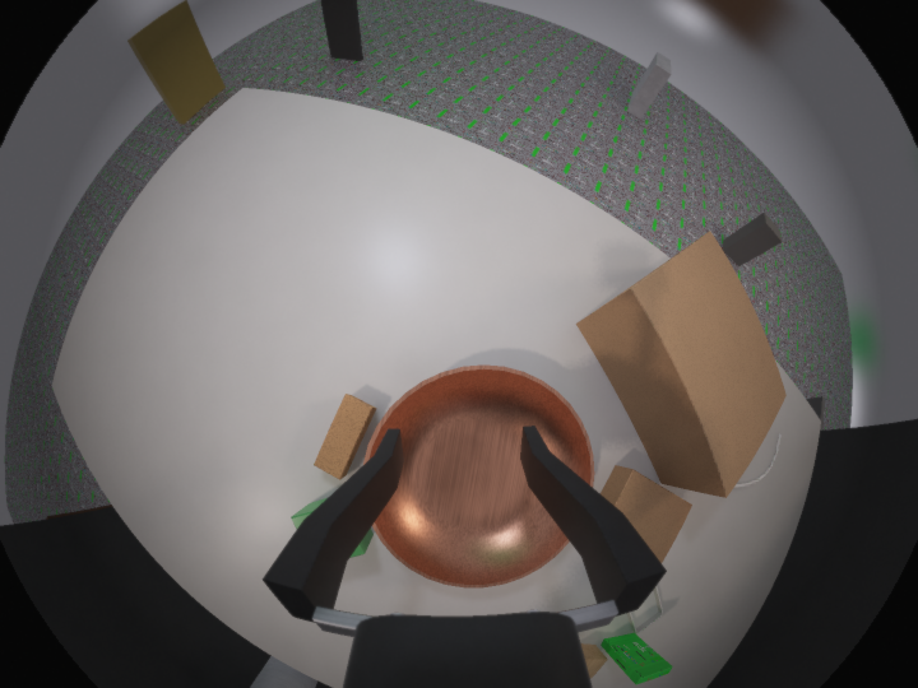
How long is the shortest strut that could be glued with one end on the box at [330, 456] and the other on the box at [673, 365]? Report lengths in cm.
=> 18.7 centimetres.
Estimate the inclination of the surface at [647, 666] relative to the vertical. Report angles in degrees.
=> 0°.
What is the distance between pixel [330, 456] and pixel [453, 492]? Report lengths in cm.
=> 9.8 centimetres.
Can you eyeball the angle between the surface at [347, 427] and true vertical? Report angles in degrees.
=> 90°.
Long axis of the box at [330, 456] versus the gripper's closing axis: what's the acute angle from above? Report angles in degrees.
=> 65°.
